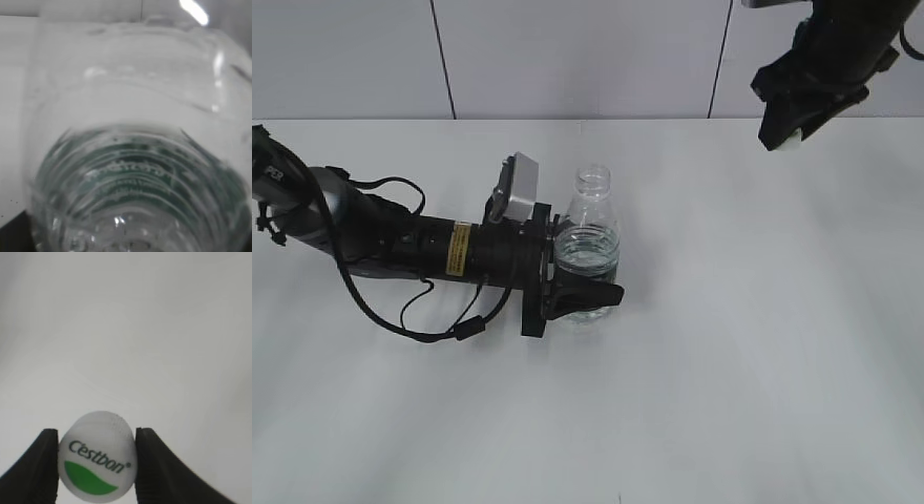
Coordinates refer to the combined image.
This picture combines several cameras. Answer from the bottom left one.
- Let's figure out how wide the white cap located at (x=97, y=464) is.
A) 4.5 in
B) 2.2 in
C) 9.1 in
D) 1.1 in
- D
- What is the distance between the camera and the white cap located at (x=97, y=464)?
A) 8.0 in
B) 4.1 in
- B
